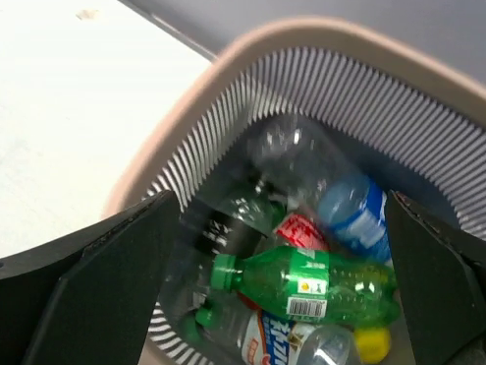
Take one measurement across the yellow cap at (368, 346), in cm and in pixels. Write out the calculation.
True span ≈ 3.0 cm
Edges: (356, 346), (390, 346)
Apparent span = 390 - 356 = 34 px
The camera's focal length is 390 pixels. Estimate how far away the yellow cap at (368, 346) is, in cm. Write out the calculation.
Distance = focal length * true span / apparent span = 390 * 3.0 / 34 = 34.4 cm
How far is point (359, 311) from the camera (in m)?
0.32
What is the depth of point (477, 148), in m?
0.29
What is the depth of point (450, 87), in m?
0.27
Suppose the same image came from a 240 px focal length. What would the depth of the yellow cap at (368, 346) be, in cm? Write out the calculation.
Distance = focal length * true span / apparent span = 240 * 3.0 / 34 = 21.2 cm
